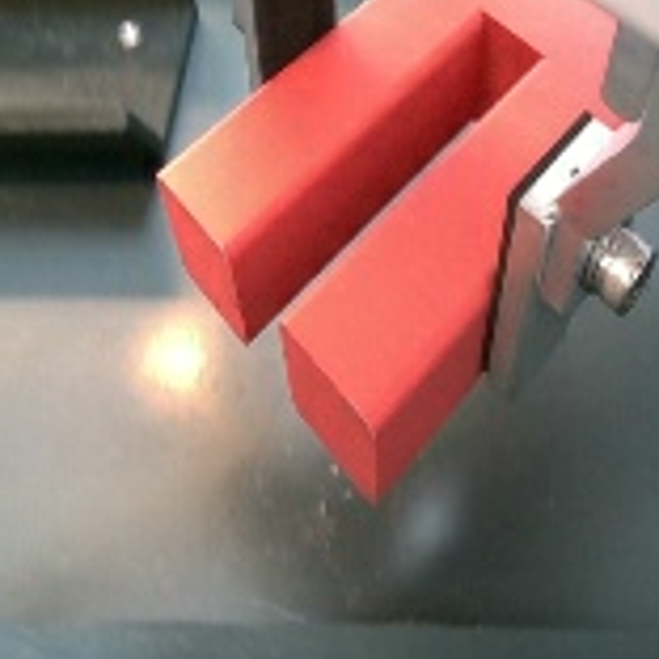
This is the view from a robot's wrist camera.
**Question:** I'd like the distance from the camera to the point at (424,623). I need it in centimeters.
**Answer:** I'd say 17.3 cm.

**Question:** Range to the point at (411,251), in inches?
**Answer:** That's 5.1 in.

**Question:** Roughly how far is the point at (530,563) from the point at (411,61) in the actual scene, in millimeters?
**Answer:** Somewhere around 105 mm.

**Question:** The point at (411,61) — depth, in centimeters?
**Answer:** The point at (411,61) sits about 15.5 cm away.

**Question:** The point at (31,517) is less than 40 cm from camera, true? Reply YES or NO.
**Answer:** YES

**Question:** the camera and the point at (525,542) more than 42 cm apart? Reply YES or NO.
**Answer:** NO

